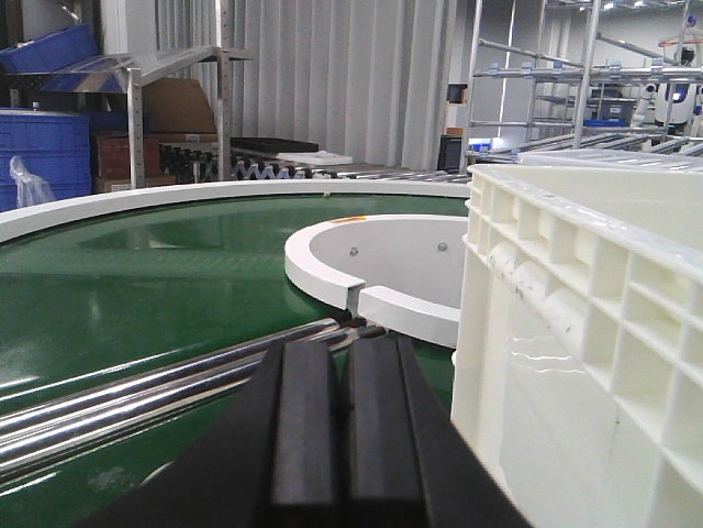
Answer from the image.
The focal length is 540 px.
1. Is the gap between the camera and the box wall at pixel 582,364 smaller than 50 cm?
yes
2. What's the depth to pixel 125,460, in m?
0.411 m
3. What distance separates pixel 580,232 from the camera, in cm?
22.6 cm
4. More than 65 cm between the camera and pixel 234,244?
yes
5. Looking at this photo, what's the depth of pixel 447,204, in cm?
151.5 cm
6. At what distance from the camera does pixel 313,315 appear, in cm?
67.6 cm
